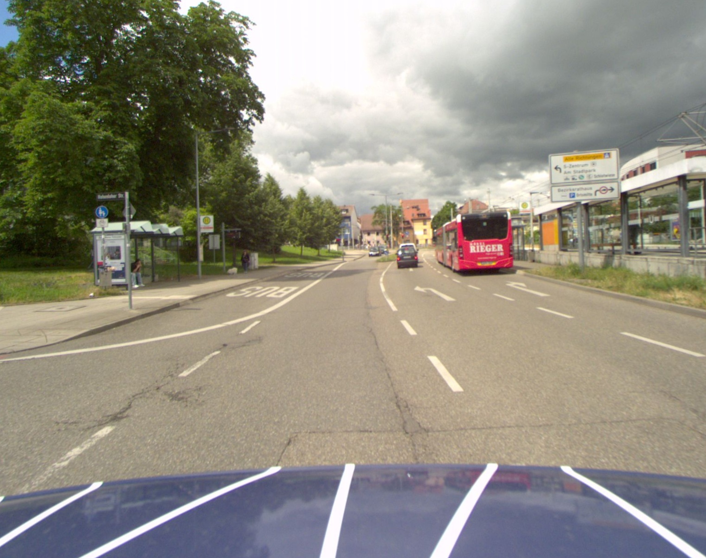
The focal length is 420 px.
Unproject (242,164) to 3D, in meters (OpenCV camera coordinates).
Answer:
(-8.95, -9.34, 33.51)

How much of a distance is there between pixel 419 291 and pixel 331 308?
5.20m

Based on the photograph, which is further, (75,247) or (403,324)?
(75,247)

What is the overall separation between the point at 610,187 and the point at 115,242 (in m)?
19.2

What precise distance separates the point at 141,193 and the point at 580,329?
81.0ft

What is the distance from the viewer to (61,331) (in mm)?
9266

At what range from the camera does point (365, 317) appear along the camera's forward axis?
36.7ft

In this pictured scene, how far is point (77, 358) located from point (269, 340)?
10.9 feet

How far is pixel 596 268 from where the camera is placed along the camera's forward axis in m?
18.5

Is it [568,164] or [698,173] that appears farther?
[568,164]

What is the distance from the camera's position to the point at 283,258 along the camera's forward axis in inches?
1926

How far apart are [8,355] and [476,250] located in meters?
17.4

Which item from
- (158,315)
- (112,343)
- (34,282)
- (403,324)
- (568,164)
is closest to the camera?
(112,343)

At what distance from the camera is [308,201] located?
51.6 metres

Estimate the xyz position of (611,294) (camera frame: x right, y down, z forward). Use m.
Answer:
(7.15, 0.42, 11.74)

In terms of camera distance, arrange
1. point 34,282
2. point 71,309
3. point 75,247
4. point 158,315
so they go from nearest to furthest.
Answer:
1. point 158,315
2. point 71,309
3. point 34,282
4. point 75,247

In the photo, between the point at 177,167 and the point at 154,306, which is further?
the point at 177,167

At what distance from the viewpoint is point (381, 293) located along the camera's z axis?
16.9 meters

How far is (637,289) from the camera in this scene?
36.7 feet

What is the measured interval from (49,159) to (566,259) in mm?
26603

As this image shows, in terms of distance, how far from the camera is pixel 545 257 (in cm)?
2579

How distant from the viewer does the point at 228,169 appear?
113ft

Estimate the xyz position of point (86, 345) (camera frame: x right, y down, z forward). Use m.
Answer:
(-5.26, 1.30, 8.38)
